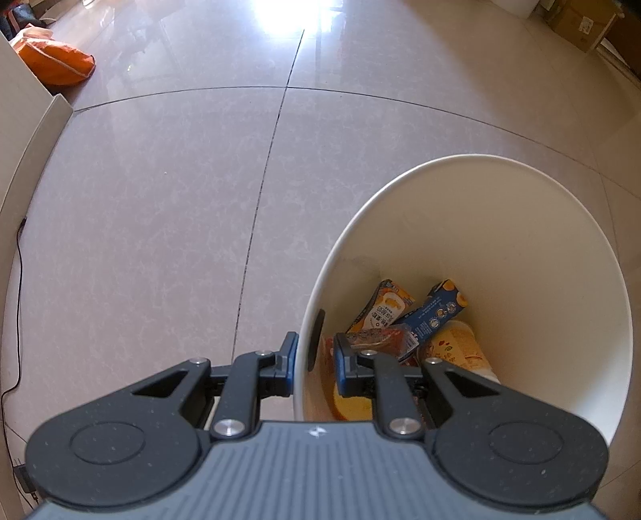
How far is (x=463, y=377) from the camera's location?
83mm

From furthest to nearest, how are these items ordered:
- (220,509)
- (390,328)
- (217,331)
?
(217,331), (390,328), (220,509)

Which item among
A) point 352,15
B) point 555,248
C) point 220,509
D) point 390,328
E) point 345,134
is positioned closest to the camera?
point 220,509

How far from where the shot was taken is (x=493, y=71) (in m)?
0.49

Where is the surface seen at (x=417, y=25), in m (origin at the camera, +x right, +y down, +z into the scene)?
(0.245, -0.582, 0.515)

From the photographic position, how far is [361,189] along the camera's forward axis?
0.41 meters

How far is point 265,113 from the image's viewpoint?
44.5 cm

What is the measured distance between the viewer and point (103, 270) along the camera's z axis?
392 mm

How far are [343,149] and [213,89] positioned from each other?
0.27 m

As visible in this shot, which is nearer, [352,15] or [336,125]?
[336,125]

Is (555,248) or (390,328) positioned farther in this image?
(390,328)

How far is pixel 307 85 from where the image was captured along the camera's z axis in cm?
45.9

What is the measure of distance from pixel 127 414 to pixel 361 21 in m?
0.76

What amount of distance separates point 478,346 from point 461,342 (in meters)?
0.02

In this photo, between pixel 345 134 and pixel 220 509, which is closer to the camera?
pixel 220 509

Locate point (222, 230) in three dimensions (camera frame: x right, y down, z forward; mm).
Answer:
(-121, -56, 403)

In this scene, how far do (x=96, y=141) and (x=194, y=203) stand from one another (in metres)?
0.30

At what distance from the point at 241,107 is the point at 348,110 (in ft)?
0.57

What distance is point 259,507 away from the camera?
4.2cm

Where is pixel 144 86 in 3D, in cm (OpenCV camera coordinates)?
(-34.3, -38.0, 47.2)

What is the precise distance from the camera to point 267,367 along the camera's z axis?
10.4 cm

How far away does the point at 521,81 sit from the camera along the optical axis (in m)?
0.48

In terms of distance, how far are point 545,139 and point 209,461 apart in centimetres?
70.4
